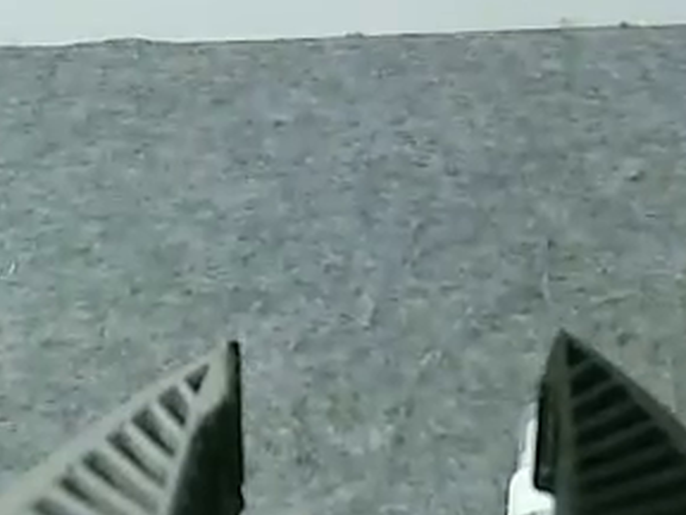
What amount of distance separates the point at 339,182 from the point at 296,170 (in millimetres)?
22

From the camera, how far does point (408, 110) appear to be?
53.1 cm

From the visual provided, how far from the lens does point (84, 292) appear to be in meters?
0.46

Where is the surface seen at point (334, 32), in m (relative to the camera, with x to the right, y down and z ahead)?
(-0.005, -0.129, 0.609)

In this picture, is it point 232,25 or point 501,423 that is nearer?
point 501,423

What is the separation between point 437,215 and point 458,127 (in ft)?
0.20

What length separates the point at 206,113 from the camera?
54.0 cm

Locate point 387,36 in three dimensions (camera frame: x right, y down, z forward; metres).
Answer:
(0.024, -0.119, 0.574)

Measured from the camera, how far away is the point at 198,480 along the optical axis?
106mm

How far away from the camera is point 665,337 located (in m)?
0.43

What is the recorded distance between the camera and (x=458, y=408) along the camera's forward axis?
16.03 inches

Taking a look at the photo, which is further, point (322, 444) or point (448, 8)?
point (448, 8)

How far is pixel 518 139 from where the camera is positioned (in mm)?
511

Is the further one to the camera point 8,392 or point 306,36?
point 306,36

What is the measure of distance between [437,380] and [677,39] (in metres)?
0.26

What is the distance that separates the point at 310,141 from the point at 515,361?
0.16 m

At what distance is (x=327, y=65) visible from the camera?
0.56m

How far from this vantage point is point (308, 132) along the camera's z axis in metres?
0.53

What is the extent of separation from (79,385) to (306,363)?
3.48 inches

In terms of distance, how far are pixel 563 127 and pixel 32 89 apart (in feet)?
0.89

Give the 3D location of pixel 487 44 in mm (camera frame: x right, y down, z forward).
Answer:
(77, -114, 566)
